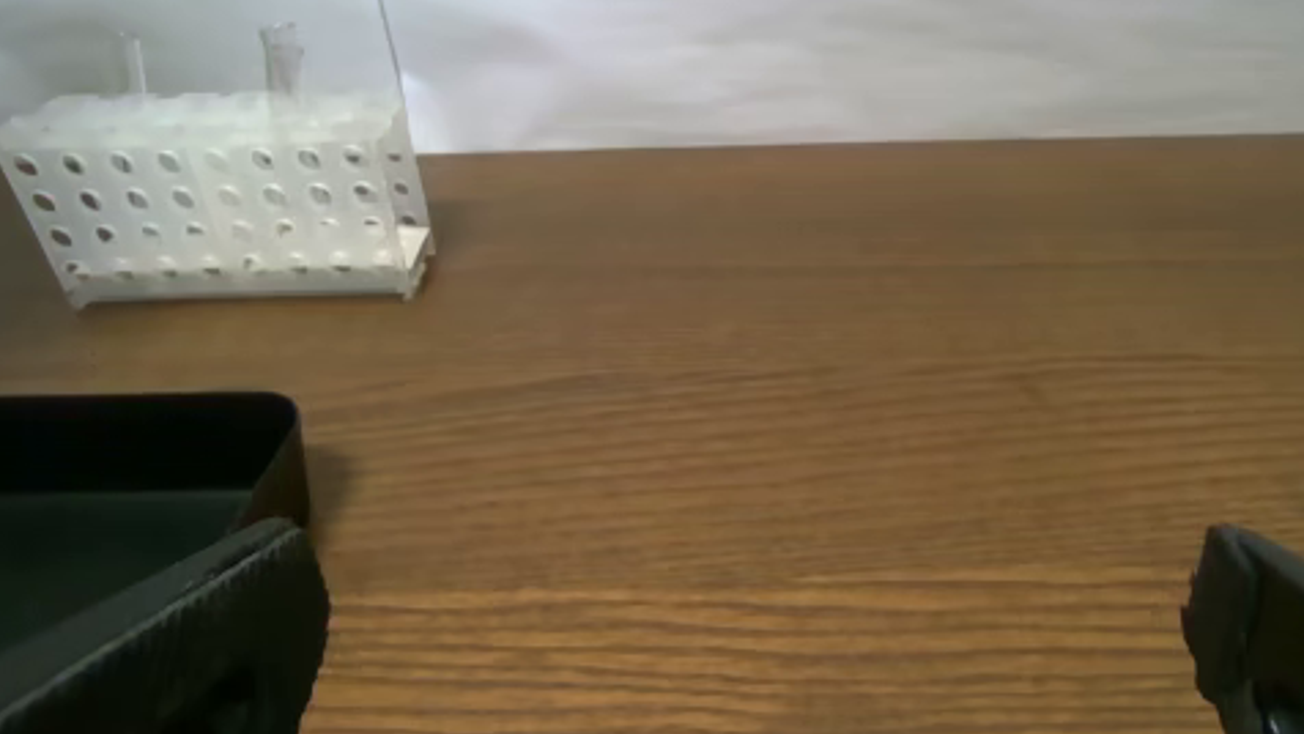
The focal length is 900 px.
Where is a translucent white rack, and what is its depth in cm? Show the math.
Pixel: (198, 195)
Edge pixels: (21, 202), (421, 192)
Size in pixels = √((421 - 21)² + (202 - 192)²) = 400 px
Physical size ≈ 19.1 cm
Depth = focal length · physical size / size in pixels = 900 · 19.1 / 400 = 43.0 cm
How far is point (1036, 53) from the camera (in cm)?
60.5
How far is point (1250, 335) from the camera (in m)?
0.43
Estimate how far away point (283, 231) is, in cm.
45.4
